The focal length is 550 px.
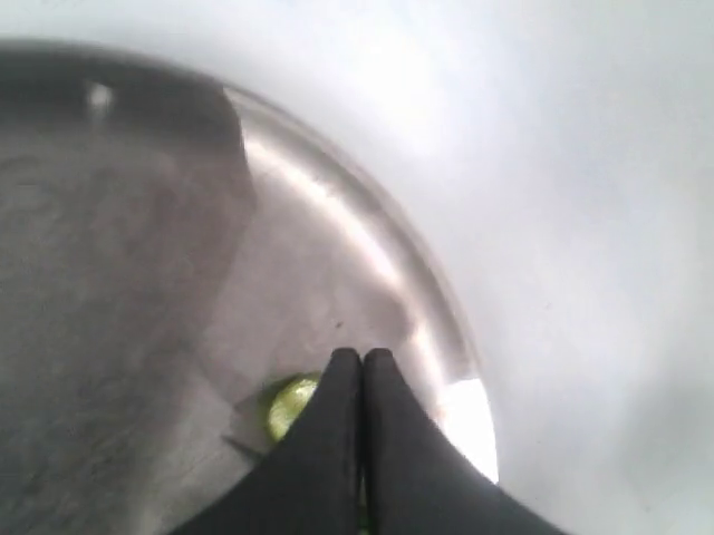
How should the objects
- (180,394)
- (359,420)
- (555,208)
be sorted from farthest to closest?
(555,208)
(180,394)
(359,420)

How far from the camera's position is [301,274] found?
18.4 cm

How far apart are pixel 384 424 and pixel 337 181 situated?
127mm

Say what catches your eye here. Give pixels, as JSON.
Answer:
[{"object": "vegetable", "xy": [291, 407]}]

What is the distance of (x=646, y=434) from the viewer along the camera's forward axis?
29.1 centimetres

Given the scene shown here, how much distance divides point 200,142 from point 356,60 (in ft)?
0.252

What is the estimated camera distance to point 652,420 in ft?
0.970

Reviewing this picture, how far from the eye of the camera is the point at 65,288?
143 millimetres

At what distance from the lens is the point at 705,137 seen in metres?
0.410

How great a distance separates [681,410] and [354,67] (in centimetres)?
26.8

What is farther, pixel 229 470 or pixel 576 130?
pixel 576 130

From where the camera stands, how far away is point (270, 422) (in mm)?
168

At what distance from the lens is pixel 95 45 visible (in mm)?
158

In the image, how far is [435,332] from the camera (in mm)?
215

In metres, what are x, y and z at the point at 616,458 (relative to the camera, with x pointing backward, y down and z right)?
(-0.271, 0.106, 0.127)

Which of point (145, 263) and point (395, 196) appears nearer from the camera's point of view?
point (145, 263)

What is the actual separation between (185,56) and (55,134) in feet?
0.157

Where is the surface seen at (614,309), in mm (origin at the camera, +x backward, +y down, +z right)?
(-294, 36, 137)
